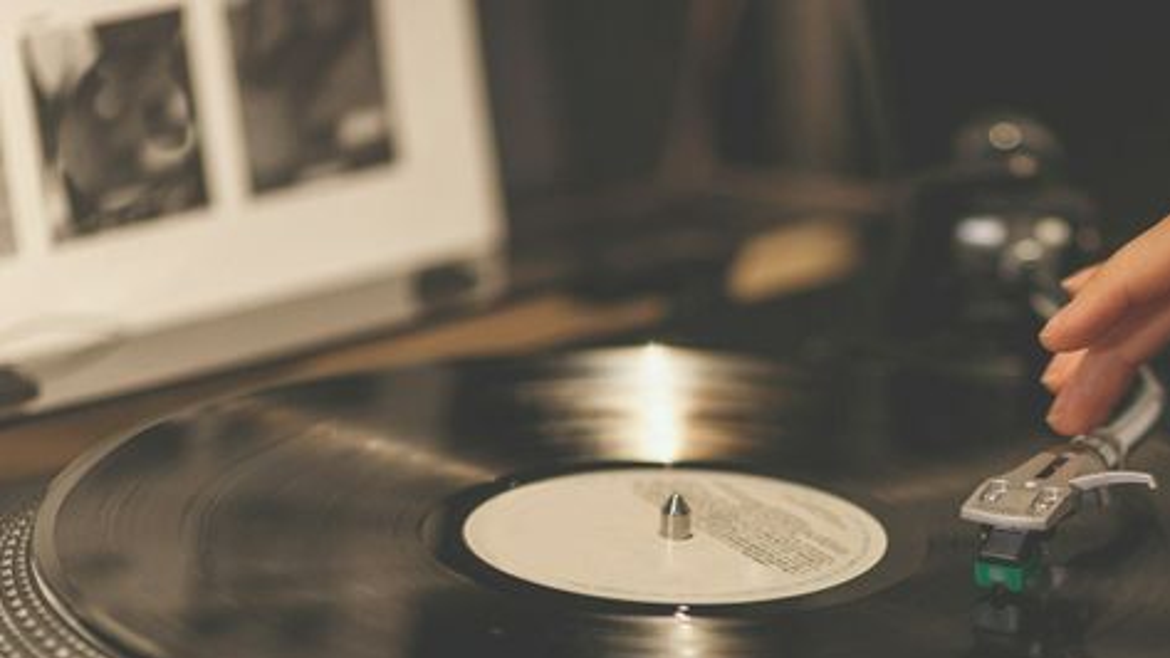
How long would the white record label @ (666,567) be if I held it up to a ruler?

10.0 cm.

